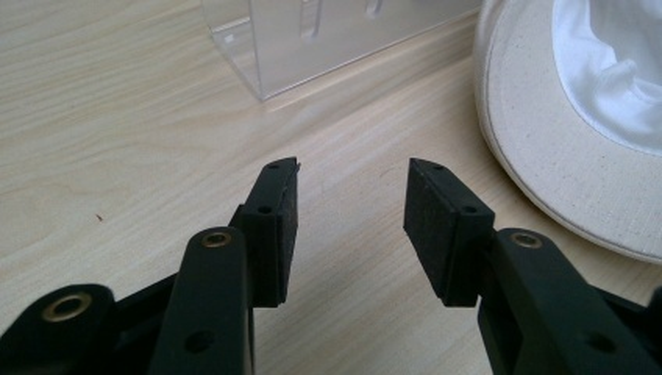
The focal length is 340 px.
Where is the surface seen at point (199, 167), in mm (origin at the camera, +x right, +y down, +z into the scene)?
(-61, -9, 156)

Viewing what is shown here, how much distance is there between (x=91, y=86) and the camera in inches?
6.88

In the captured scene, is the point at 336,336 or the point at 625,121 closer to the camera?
the point at 336,336

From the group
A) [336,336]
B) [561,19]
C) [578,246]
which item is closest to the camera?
[336,336]

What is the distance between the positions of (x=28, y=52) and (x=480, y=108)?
240 millimetres

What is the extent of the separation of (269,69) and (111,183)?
0.088 m

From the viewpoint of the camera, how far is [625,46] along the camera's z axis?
0.584 ft

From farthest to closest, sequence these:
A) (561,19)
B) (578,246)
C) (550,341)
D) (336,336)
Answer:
1. (561,19)
2. (578,246)
3. (336,336)
4. (550,341)

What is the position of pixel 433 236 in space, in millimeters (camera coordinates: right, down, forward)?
(27, 13, 90)

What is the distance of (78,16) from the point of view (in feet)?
0.658

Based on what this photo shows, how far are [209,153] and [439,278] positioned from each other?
12.0 cm

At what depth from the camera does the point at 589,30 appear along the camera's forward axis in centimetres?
18.1

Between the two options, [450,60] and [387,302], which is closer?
[387,302]

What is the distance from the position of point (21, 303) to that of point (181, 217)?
0.200 ft

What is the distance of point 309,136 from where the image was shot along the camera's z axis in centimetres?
17.0

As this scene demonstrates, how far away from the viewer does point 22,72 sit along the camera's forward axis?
6.92 inches

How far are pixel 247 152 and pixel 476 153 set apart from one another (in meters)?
0.115

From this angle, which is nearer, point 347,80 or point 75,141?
point 75,141

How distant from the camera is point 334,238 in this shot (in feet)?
0.474

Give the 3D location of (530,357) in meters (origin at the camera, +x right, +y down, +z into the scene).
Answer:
(0.033, 0.028, 0.055)

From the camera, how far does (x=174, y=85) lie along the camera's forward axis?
0.180 metres

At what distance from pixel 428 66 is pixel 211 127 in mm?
130

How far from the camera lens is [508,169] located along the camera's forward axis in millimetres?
156
